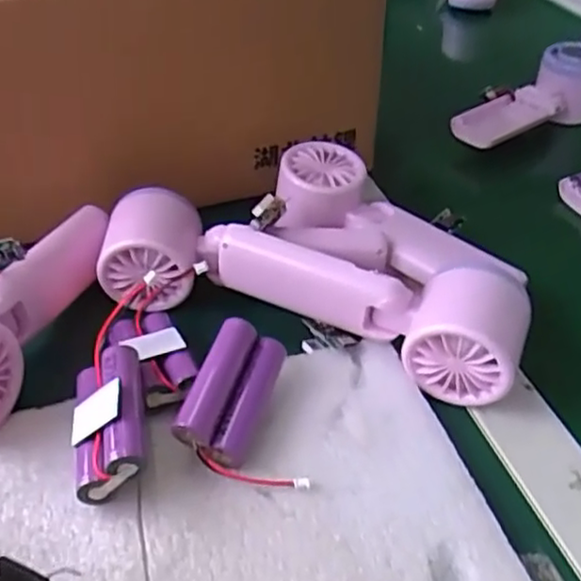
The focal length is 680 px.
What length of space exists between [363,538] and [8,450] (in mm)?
168

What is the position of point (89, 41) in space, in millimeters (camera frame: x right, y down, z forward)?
(-139, -172, 460)

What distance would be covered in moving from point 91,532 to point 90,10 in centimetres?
29.4

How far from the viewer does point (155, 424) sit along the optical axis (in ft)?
1.063

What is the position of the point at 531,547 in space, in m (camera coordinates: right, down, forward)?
(0.103, 0.110, 0.295)

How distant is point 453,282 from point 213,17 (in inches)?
9.43

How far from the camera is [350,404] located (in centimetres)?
33.5

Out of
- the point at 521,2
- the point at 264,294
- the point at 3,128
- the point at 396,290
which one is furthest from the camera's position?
the point at 521,2

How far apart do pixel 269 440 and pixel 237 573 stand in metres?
0.063

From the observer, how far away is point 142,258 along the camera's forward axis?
0.378 metres

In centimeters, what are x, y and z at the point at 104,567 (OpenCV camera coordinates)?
(-7.5, 11.1, 27.2)

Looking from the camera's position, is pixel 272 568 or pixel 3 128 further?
pixel 3 128

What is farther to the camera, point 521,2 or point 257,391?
point 521,2

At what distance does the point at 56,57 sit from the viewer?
0.485m

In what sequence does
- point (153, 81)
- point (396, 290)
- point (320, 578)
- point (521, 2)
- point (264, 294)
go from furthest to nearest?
point (521, 2) > point (153, 81) > point (264, 294) > point (396, 290) > point (320, 578)

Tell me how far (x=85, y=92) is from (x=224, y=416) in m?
0.362

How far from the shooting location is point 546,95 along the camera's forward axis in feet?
1.888

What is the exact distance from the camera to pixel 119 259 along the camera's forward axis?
376 millimetres

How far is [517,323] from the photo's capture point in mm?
342

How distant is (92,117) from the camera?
1.972 ft

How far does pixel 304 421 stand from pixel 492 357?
0.094m

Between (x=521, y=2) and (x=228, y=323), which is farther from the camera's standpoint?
(x=521, y=2)

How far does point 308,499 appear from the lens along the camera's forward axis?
0.978 ft
